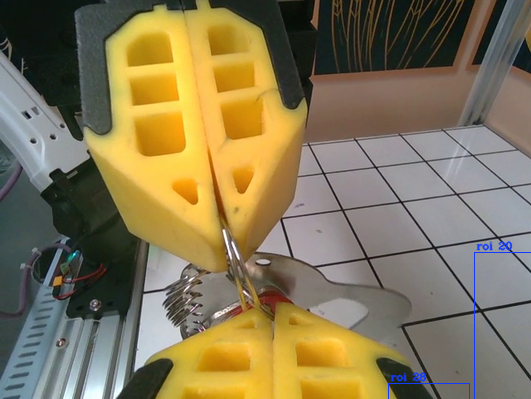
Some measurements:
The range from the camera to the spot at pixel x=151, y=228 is 8 cm.
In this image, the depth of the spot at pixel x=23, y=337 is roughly 37 cm.
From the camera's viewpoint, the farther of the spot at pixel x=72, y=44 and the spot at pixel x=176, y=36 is the spot at pixel x=72, y=44.
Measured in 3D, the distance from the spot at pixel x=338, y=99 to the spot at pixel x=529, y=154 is 39 cm.
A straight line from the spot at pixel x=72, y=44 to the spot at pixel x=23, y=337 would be 40 cm long.
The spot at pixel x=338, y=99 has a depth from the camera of 70 cm.
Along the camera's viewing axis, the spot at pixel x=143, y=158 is 7 cm out.
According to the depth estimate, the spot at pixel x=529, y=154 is 63 cm from the camera.
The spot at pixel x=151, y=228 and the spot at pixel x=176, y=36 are 5 cm apart.
